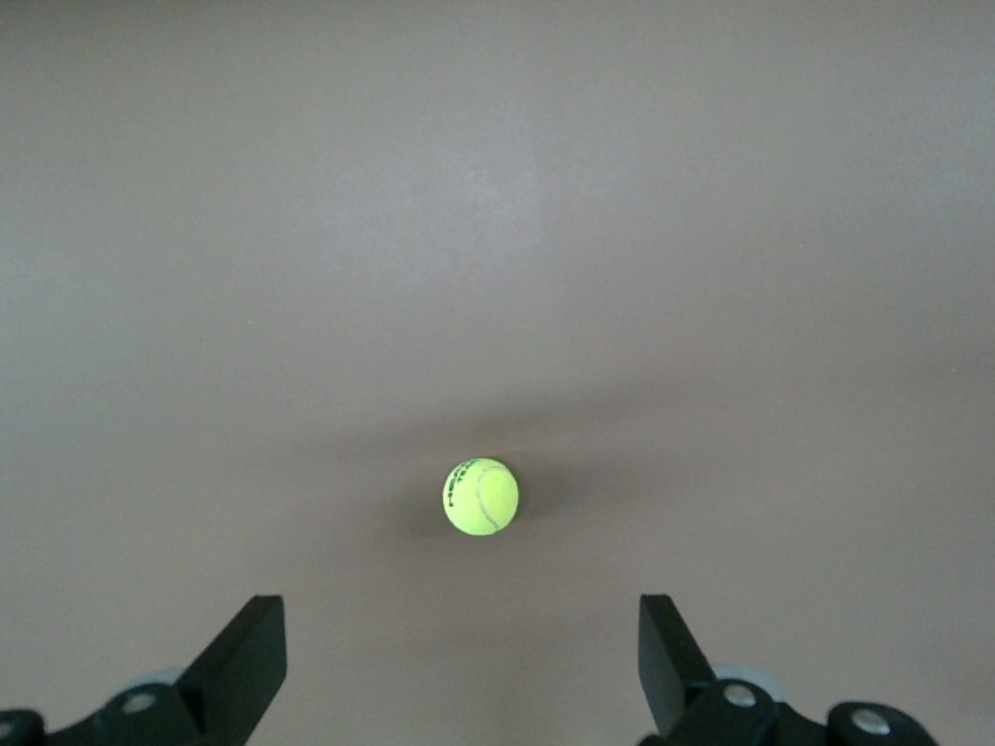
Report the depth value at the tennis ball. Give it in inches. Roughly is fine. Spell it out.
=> Twenty inches.
